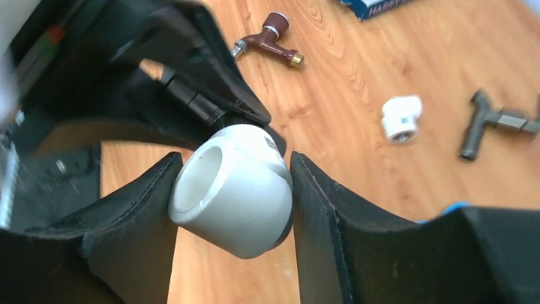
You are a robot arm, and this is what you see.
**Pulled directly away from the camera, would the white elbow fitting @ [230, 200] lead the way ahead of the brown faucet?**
no

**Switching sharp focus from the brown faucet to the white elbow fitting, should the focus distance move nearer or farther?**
nearer

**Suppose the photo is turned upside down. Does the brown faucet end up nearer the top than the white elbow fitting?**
no

